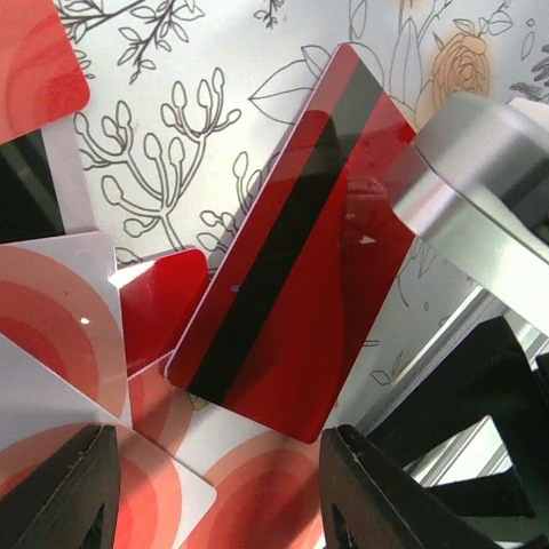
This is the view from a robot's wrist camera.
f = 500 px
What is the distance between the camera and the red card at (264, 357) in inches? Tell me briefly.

The distance from the camera to the red card at (264, 357) is 4.6 inches.

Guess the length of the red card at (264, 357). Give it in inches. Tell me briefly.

The longest visible dimension of the red card at (264, 357) is 3.3 inches.

